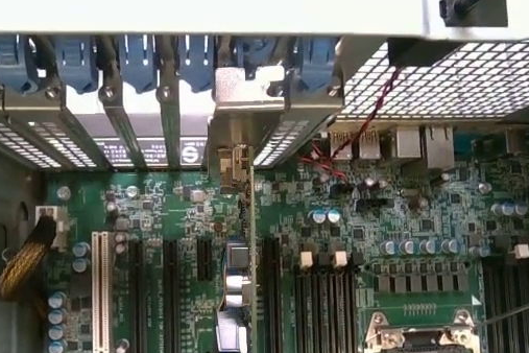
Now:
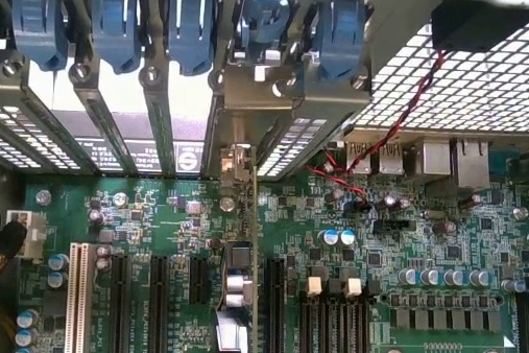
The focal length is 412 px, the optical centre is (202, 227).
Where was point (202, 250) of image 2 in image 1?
[207, 232]
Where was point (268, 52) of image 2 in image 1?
[259, 68]
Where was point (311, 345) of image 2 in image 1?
[305, 311]
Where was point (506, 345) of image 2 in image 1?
[474, 303]
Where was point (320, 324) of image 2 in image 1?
[313, 292]
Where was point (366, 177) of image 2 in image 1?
[349, 161]
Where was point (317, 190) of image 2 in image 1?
[306, 175]
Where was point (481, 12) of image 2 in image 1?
[419, 42]
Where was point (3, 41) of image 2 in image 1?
[44, 70]
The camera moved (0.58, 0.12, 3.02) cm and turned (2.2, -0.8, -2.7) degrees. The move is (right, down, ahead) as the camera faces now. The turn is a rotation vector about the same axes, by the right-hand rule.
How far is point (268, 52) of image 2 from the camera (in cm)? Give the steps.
In image 1: (259, 68)
Lens distortion: small
With the camera's turn undone = (259, 68) rotated by (-2.2, 0.8, 2.7) degrees = (271, 89)
Parallax in y = 89 − 52 = 37 px
Pixels from centre = 89 − 227 = -138 px
Depth = (focal length × move down − pixels from centre × move ahead) ÷ parallax = (412 × 0.12 − (-138) × 3.02) ÷ 37 = (49.44 − (-416.76)) ÷ 37 = 466.2 ÷ 37 = 12.6 cm
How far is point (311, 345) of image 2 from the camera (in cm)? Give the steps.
In image 1: (305, 311)
Lens distortion: small
With the camera's turn undone = (305, 311) rotated by (-2.2, 0.8, 2.7) degrees = (308, 333)
Parallax in y = 333 − 345 = -12 px
Pixels from centre = 333 − 227 = 106 px
Depth = (focal length × move down − pixels from centre × move ahead) ÷ parallax = (412 × 0.12 − 106 × 3.02) ÷ (-12) = (49.44 − 320.12) ÷ (-12) = -270.68 ÷ (-12) = 22.6 cm
